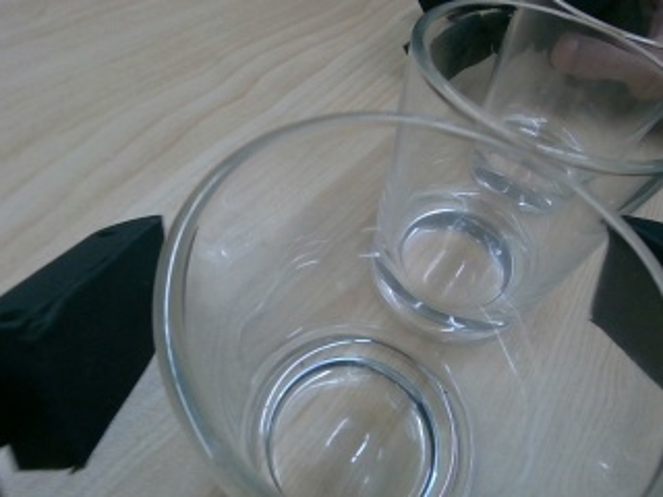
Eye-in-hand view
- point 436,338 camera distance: 0.15 meters
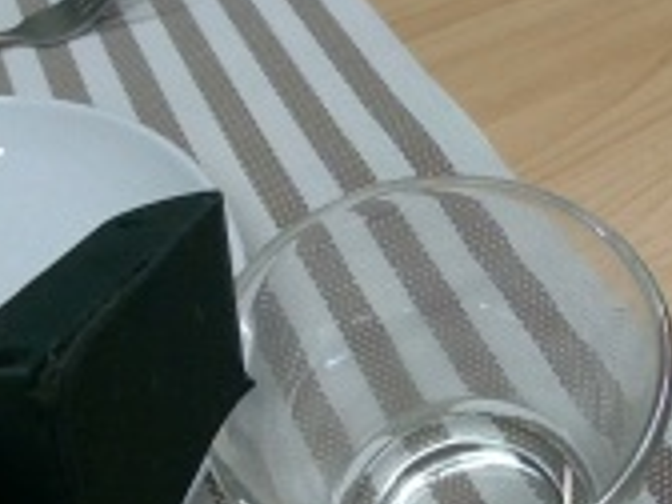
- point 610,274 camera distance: 0.15 meters
